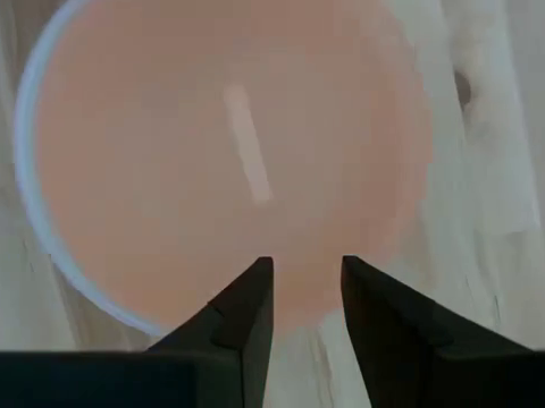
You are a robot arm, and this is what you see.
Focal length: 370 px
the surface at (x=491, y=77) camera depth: 265 mm.
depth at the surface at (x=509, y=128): 267 mm.
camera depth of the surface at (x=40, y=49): 158 mm.
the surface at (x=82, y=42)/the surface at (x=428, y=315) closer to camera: The surface at (x=428, y=315).
